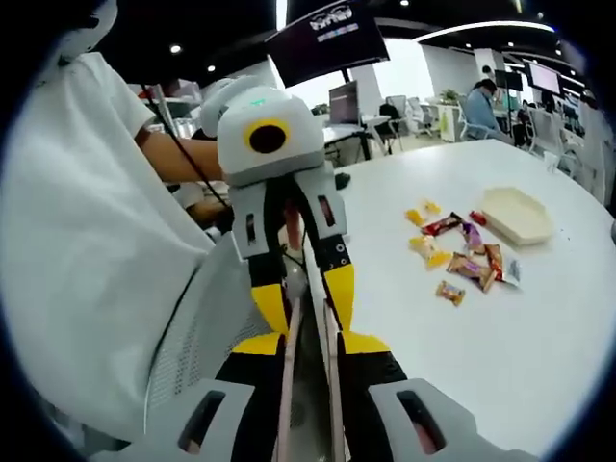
### What depth does the camera see the spot at x=386, y=71 at? Answer in m. Number only.
3.23

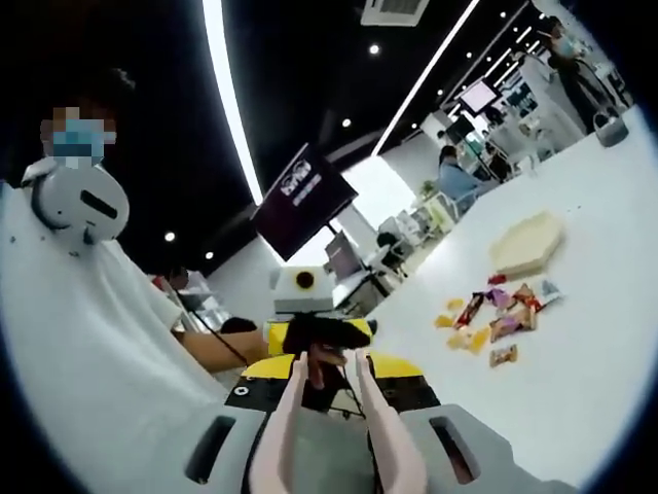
### What depth does the camera see the dark monitor seen at x=303, y=201 at? Answer in m. Number only.
1.06

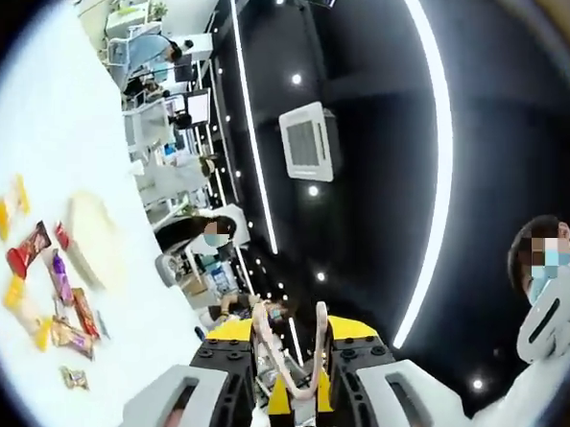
### What depth does the camera see the spot at x=350, y=163 at? Answer in m. Number only.
2.19

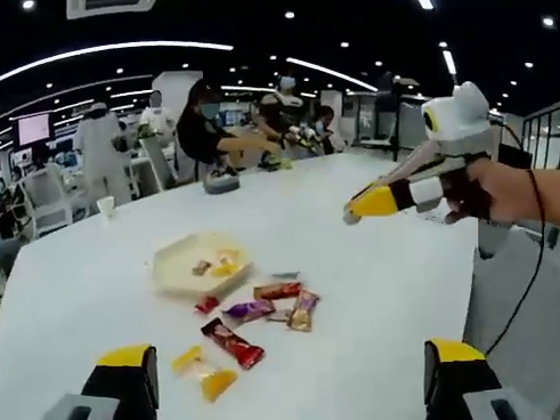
### What depth does the camera see the paper cup seen at x=106, y=206 at? Answer in m. Number only.
0.73

